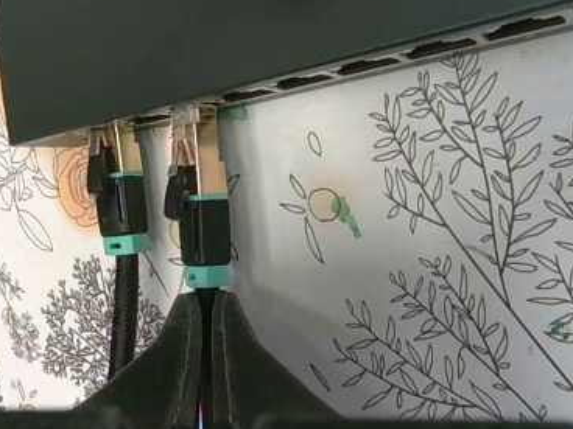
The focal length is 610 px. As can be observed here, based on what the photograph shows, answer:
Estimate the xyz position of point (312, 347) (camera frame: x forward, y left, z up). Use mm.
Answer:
(152, -6, -33)

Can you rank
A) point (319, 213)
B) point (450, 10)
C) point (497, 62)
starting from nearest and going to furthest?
point (450, 10), point (497, 62), point (319, 213)

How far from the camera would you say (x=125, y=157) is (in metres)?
0.158

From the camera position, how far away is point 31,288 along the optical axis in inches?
7.99

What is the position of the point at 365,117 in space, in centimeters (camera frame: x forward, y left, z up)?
(14.1, -1.7, 2.2)

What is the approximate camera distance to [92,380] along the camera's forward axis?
0.629ft

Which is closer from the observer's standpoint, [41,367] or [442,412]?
[442,412]

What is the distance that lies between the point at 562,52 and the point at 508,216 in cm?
3.3

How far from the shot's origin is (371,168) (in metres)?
0.141

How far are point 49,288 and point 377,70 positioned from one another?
0.130 metres

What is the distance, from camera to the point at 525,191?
126 millimetres

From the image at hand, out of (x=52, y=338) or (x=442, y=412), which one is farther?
(x=52, y=338)

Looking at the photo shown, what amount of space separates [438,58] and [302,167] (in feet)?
0.127

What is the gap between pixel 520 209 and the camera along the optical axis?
12.7cm

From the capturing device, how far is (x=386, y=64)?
133 millimetres

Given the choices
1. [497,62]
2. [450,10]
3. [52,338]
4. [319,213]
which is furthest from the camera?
[52,338]

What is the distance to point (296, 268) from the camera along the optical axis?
0.152 m

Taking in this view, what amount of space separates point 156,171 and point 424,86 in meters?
0.076

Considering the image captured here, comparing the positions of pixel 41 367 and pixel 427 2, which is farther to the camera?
pixel 41 367

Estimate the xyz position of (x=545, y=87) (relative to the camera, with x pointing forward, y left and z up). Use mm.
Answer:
(123, -49, 24)

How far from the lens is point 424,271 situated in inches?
5.40

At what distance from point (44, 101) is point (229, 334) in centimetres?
8.6

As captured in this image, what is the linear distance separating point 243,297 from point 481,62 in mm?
79
